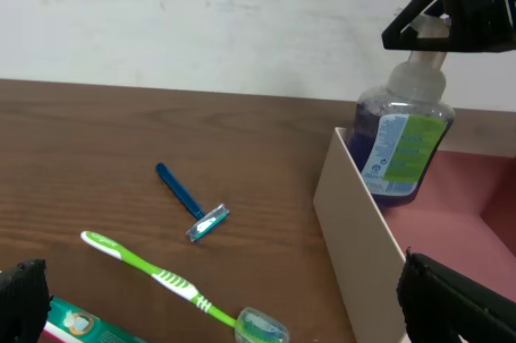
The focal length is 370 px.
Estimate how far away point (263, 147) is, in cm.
48.1
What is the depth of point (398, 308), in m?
0.205
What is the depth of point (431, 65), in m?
0.277
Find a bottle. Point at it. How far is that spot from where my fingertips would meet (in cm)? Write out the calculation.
Where the fingertips would meet: at (214, 276), depth: about 9.5 cm
Bottle: at (404, 118), depth: about 29.2 cm
Forward = object depth - fingertip depth = 29.2 - 9.5 = 19.7 cm
Right of the fingertips: about 14.9 cm
Down from the fingertips: about -5.6 cm
Straight-line distance = sqrt(forward^2 + right^2 + down^2) = sqrt(19.7^2 + 14.9^2 + (-5.6)^2) = 25.3 cm
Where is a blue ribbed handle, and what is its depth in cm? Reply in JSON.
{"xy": [167, 177], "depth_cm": 39.1}
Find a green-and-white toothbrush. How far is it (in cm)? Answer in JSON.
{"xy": [261, 332], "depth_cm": 24.0}
